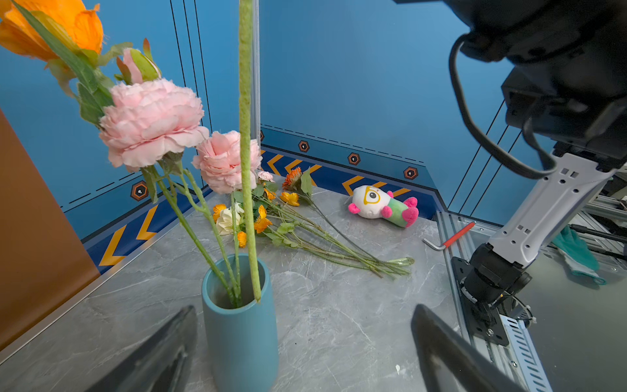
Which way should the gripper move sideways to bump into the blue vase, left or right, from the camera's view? left
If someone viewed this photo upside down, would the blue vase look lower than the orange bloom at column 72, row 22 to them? no
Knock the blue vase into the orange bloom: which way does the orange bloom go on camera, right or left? left
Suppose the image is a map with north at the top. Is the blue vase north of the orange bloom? no
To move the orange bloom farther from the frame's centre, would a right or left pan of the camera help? right
